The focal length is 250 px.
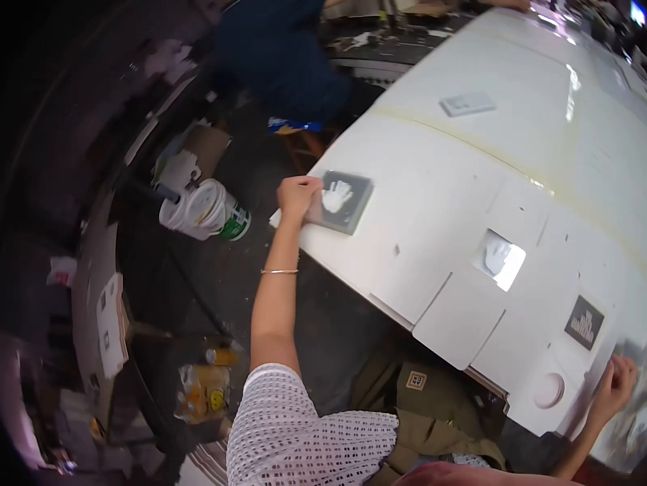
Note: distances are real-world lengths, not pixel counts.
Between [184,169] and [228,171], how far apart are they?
0.430 meters

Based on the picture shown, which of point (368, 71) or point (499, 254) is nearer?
point (499, 254)

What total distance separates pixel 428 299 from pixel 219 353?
1.352 meters

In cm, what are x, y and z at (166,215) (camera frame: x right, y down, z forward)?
(-110.9, -20.4, 149.7)

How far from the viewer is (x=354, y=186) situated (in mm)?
485

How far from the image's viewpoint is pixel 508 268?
322 mm

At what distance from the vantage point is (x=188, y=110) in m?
1.789

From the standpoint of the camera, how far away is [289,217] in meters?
0.454

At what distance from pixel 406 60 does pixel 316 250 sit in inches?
33.33

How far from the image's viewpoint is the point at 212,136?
201.8cm

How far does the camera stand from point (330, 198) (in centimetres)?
50.0

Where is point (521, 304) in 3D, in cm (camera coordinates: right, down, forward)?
(32.6, 10.0, 30.9)

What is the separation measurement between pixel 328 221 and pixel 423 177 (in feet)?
0.701

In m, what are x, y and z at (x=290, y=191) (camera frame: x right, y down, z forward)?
(-0.064, -0.100, 0.476)

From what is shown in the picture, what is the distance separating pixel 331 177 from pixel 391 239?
186mm

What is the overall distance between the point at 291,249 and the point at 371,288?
156mm

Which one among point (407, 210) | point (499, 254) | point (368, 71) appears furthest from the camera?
point (368, 71)

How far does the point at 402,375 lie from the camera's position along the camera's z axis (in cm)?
41.7

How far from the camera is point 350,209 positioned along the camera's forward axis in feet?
1.562

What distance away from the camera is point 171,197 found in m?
1.464

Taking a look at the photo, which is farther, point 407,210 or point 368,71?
point 368,71

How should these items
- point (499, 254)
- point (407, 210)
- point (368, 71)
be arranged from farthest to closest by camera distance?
1. point (368, 71)
2. point (407, 210)
3. point (499, 254)
